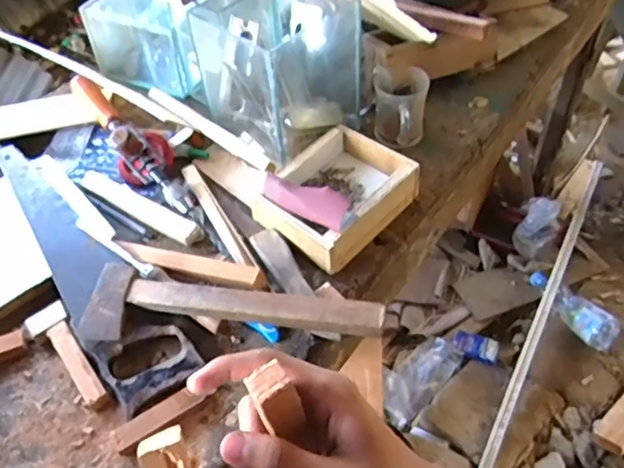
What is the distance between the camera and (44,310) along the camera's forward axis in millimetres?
633

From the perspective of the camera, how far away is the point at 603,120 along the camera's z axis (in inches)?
76.20

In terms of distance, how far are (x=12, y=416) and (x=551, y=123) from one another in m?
1.389

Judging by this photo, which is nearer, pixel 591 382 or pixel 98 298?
pixel 98 298

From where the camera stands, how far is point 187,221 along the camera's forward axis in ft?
2.337

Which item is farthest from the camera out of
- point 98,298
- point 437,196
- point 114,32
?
point 114,32

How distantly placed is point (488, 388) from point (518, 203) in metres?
0.610

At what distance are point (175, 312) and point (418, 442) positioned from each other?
2.780 feet

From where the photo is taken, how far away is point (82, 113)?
2.680 ft

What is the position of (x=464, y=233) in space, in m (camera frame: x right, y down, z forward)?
(0.419, -0.003, 1.620)

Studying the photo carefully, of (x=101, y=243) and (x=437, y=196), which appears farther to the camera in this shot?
(x=437, y=196)

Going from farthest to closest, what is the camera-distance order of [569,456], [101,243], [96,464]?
[569,456] → [101,243] → [96,464]

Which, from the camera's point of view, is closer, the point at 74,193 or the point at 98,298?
the point at 98,298

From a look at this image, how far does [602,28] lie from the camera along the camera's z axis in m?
1.400

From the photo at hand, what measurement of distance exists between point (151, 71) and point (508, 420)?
998 mm

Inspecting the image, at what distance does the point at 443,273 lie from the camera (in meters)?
1.572

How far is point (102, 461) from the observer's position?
54.3 cm

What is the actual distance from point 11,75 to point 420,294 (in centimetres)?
196.1

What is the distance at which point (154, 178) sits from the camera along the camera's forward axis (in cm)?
75.1

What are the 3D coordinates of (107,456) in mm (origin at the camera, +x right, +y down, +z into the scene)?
(-192, 207, 546)

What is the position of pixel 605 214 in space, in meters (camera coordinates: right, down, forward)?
(0.848, -0.059, 1.713)

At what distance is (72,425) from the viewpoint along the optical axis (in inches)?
22.31

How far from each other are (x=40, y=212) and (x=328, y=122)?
39.3cm
